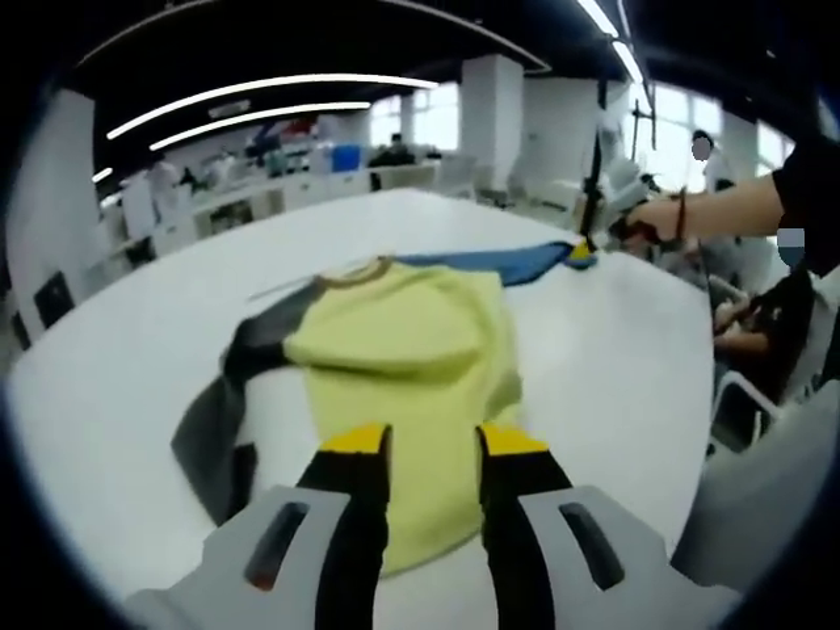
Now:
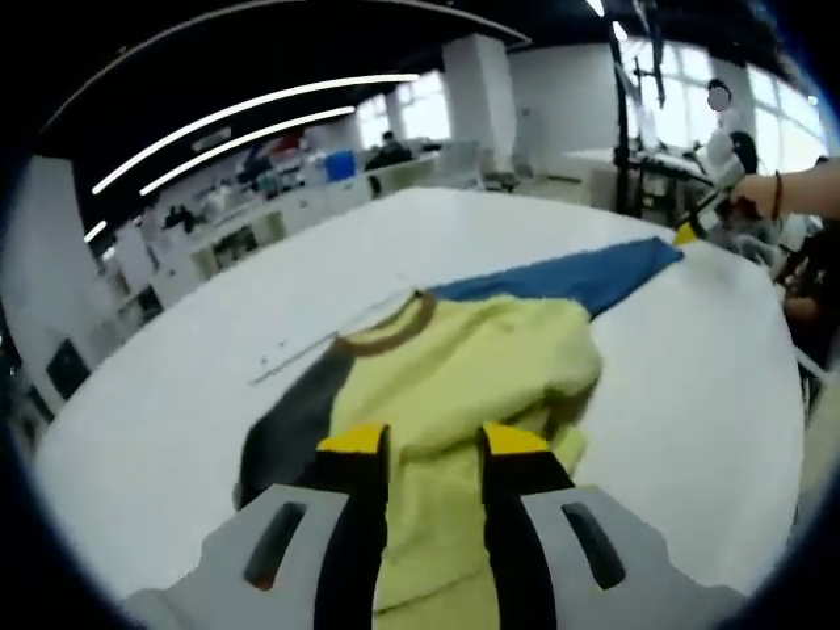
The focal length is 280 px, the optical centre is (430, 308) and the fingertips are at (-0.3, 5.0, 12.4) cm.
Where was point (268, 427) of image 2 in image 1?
[253, 323]
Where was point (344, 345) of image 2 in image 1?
[321, 280]
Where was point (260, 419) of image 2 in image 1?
[248, 319]
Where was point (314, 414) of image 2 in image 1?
[291, 316]
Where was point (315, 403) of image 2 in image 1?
[293, 310]
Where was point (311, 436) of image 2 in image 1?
[285, 329]
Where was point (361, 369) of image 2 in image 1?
[331, 296]
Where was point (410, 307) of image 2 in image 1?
[373, 264]
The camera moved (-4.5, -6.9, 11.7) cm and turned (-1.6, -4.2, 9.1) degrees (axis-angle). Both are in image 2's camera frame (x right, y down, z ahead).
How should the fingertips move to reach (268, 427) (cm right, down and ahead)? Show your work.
Same point in image 1: (253, 323)
Lens distortion: too large to triangulate
Estimated depth ≈ 20.7 cm
Right of the camera ≈ -14.8 cm
Down from the camera ≈ 10.9 cm
From the fingertips = (right, down, depth) - fingertips = (-14.8, 10.9, 20.7) - (-0.3, 5.0, 12.4) = (-14.5, 5.9, 8.3) cm
Between the fingers? no
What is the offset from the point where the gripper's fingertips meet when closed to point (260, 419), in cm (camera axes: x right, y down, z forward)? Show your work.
Same point in image 1: (248, 319)
Lens distortion: too large to triangulate
Estimated depth ≈ 21.9 cm
Right of the camera ≈ -16.5 cm
Down from the camera ≈ 10.8 cm
From the fingertips = (right, down, depth) - fingertips = (-16.5, 10.8, 21.9) - (-0.3, 5.0, 12.4) = (-16.2, 5.8, 9.5) cm
Between the fingers? no
